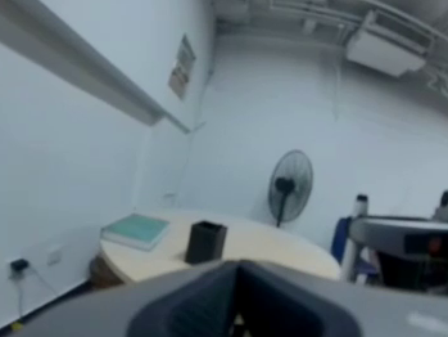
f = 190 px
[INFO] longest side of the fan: 0.79 m
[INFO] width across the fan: 0.48 m
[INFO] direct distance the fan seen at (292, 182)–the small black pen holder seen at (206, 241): 1.67 m
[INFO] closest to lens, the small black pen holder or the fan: the small black pen holder
